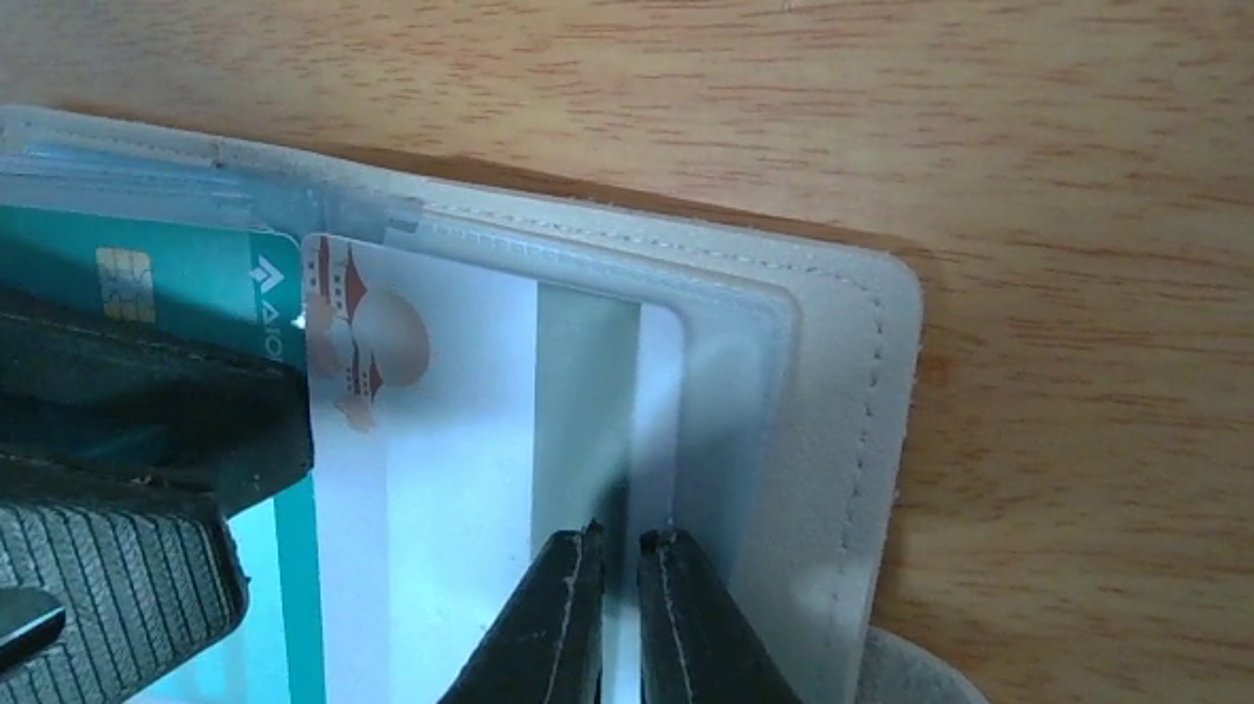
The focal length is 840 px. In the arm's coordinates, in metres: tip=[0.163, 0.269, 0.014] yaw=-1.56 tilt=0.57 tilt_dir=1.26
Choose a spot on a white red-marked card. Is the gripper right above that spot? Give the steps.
White red-marked card: at (442, 478)
Going straight down, the gripper lands at: (626, 570)
Gap right in the picture ≈ -0.028 m
Gap up in the picture ≈ 0.003 m
Picture right, in the arm's axes = (cos(yaw), sin(yaw)) = (cos(-1.56), sin(-1.56)) = (0.011, -1.000)
Picture up, in the arm's axes = (-sin(yaw), cos(yaw)) = (1.000, 0.011)
Move = gap right × picture right + gap up × picture up = -0.028 × (0.011, -1.000) + 0.003 × (1.000, 0.011) = (0.003, 0.028) m
New position = tip + move = (0.163, 0.269) + (0.003, 0.028) = (0.166, 0.297) m
Distance to move = √(0.003² + 0.028²) = 0.028 m
Lined up (within 0.02 m)? 0.028 ≥ 0.02, so no
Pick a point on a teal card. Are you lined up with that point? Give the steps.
Teal card: at (92, 276)
Going straight down, the gripper lands at: (626, 570)
Gap right in the picture ≈ -0.080 m
Gap up in the picture ≈ 0.027 m
Picture right, in the arm's axes = (cos(yaw), sin(yaw)) = (cos(-1.56), sin(-1.56)) = (0.011, -1.000)
Picture up, in the arm's axes = (-sin(yaw), cos(yaw)) = (1.000, 0.011)
Move = gap right × picture right + gap up × picture up = -0.080 × (0.011, -1.000) + 0.027 × (1.000, 0.011) = (0.026, 0.080) m
New position = tip + move = (0.163, 0.269) + (0.026, 0.080) = (0.189, 0.349) m
Distance to move = √(0.026² + 0.080²) = 0.084 m
Lined up (within 0.02 m)? 0.084 ≥ 0.02, so no
